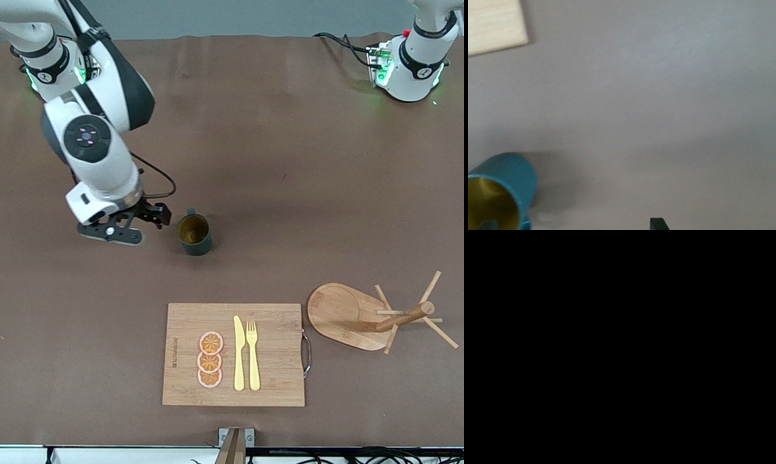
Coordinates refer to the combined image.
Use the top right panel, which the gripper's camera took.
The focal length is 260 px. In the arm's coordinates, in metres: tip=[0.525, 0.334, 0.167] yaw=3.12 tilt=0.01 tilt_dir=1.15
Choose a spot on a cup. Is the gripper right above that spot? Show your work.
Cup: at (489, 203)
Where the gripper would land: (581, 158)
Offset right in the picture ≈ -0.116 m
Offset up in the picture ≈ -0.052 m
Picture right, in the arm's axes = (cos(yaw), sin(yaw)) = (cos(3.12), sin(3.12)) = (-1.000, 0.022)
Picture up, in the arm's axes = (-sin(yaw), cos(yaw)) = (-0.022, -1.000)
Move = offset right × picture right + offset up × picture up = -0.116 × (-1.000, 0.022) + (-0.052) × (-0.022, -1.000) = (0.117, 0.049) m
Target = tip + move = (0.525, 0.334) + (0.117, 0.049) = (0.642, 0.383) m
Distance to move = √(0.117² + 0.049²) = 0.127 m
Lined up (within 0.02 m)? 0.127 ≥ 0.02, so no
